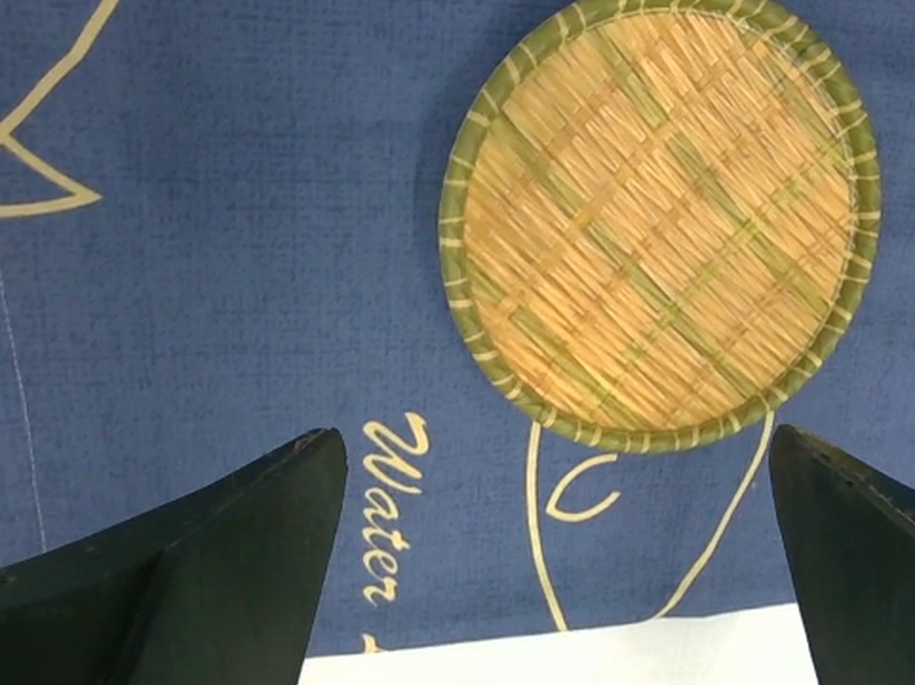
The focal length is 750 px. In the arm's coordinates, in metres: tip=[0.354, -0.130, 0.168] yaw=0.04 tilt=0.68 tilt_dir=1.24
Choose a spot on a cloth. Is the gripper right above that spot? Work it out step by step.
Cloth: pixel (259, 111)
Spot straight below the gripper: (460, 320)
Offset right in the picture ≈ -0.064 m
Offset up in the picture ≈ 0.074 m
Picture right, in the arm's axes = (cos(yaw), sin(yaw)) = (cos(0.04), sin(0.04)) = (0.999, 0.040)
Picture up, in the arm's axes = (-sin(yaw), cos(yaw)) = (-0.040, 0.999)
Move = offset right · picture right + offset up · picture up = -0.064 · (0.999, 0.040) + 0.074 · (-0.040, 0.999) = (-0.067, 0.071) m
Goal = tip + move = (0.354, -0.130) + (-0.067, 0.071) = (0.287, -0.059) m
Distance to move = √((-0.067)² + 0.071²) = 0.098 m
Lined up (within 0.02 m)? 0.098 ≥ 0.02, so no
